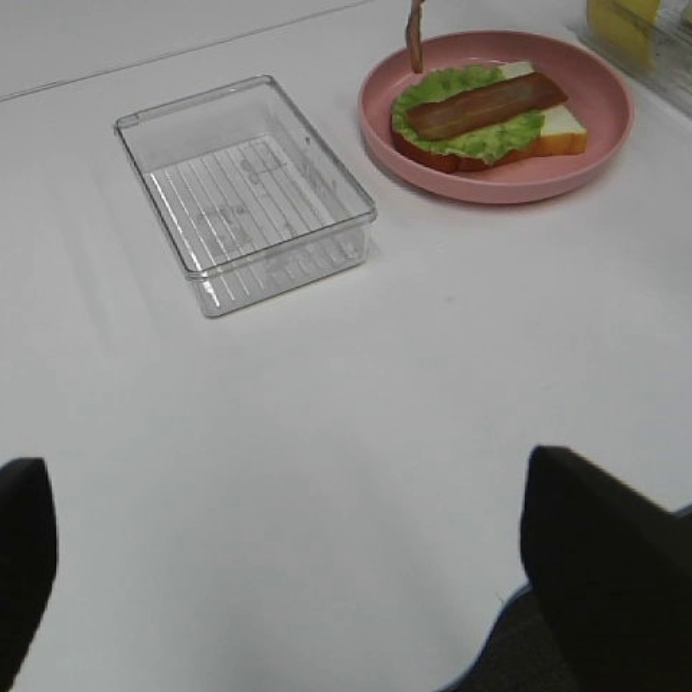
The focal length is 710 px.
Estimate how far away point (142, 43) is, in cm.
72.3
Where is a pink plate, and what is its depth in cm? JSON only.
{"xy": [599, 97], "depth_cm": 57.9}
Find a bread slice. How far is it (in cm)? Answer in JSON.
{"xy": [564, 136], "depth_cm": 54.3}
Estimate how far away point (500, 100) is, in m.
0.559
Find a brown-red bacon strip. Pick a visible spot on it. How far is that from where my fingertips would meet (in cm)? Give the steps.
Where the fingertips would meet: at (283, 501), depth ≈ 12.1 cm
Brown-red bacon strip: at (467, 111), depth ≈ 55.4 cm
Forward = object depth - fingertip depth = 55.4 - 12.1 = 43.3 cm
Right of the fingertips ≈ 14.2 cm
Down from the fingertips ≈ -18.9 cm
Straight-line distance = sqrt(forward^2 + right^2 + down^2) = sqrt(43.3^2 + 14.2^2 + (-18.9)^2) = 49.3 cm
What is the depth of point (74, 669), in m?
0.338
